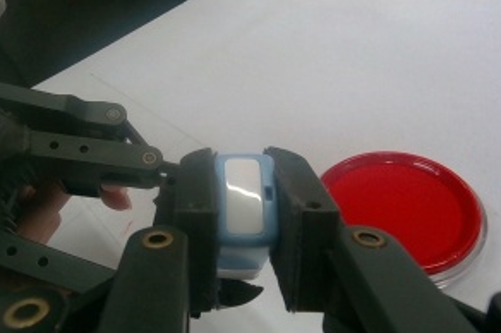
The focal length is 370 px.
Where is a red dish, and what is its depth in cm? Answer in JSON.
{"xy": [400, 206], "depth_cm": 18.3}
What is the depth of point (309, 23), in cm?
37.6
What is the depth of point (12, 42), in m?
0.968
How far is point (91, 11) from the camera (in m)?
0.998
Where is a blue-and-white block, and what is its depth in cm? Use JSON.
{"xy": [242, 196], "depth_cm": 8.8}
